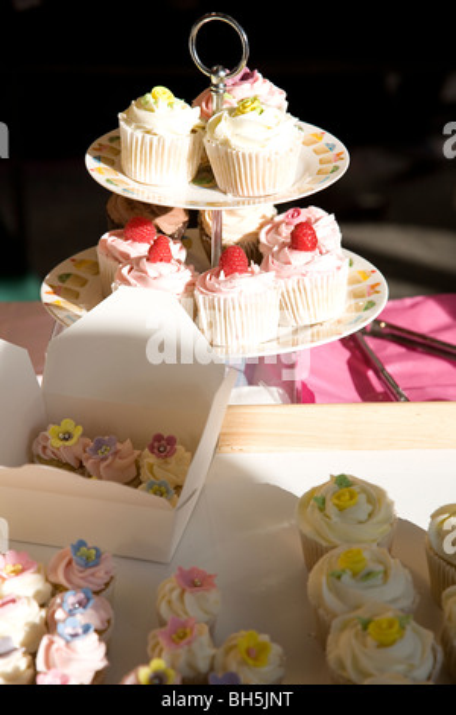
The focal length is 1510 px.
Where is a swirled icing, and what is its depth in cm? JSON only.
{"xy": [376, 656], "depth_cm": 99.6}
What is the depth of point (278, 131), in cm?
140.9
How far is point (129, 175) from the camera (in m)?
1.438
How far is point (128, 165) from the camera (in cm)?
143.1
